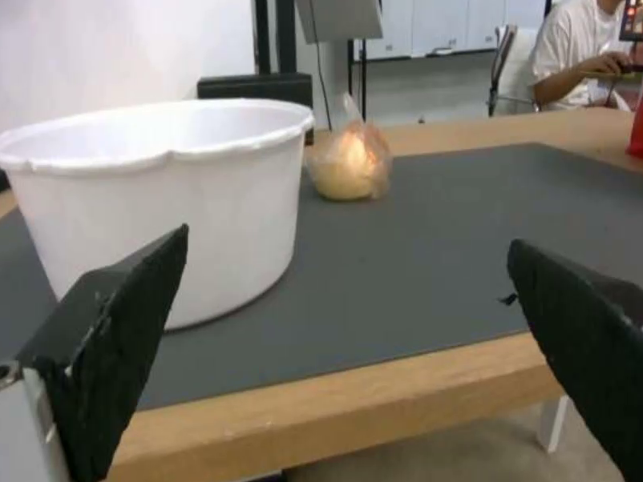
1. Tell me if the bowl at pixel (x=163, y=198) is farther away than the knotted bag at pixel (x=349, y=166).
No.
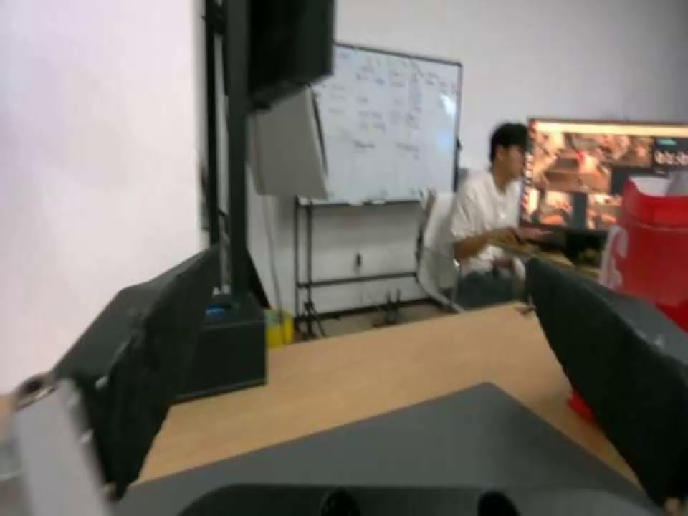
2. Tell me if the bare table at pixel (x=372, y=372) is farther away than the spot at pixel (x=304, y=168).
No.
